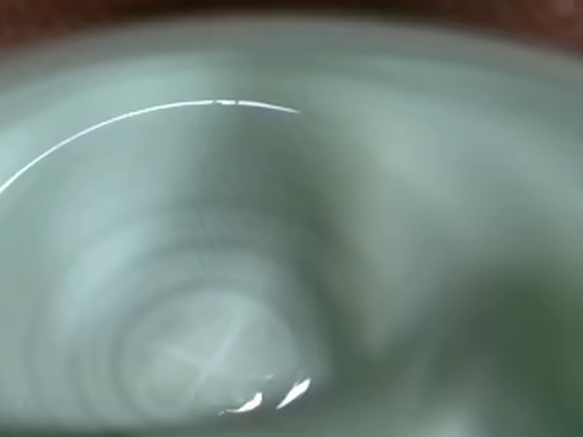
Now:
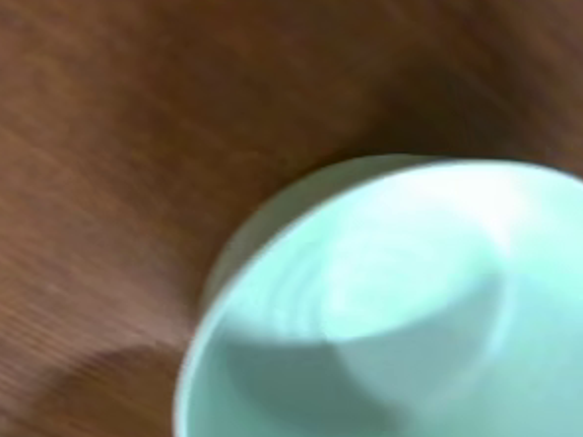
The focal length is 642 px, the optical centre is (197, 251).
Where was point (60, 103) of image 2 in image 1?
out of view
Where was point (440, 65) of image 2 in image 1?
out of view
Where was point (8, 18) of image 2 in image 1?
out of view
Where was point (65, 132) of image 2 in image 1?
out of view
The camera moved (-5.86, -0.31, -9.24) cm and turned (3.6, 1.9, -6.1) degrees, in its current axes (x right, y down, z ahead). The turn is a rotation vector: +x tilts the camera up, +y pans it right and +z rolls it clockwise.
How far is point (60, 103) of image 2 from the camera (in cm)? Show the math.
Same point in image 1: out of view, so can't triangulate
Depth by eye: about 16.3 cm
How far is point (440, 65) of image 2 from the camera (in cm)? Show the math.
Same point in image 1: out of view, so can't triangulate
Depth by eye: about 16.9 cm
